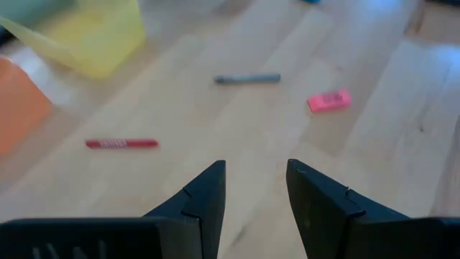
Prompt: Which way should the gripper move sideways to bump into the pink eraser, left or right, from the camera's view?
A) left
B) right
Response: B

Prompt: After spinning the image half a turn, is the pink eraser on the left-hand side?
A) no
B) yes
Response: B

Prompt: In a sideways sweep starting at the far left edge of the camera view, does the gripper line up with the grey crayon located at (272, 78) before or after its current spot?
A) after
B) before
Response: A

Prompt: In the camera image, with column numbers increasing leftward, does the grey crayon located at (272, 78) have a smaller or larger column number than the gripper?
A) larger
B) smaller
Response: B

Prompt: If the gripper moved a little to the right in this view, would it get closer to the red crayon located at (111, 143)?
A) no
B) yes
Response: A

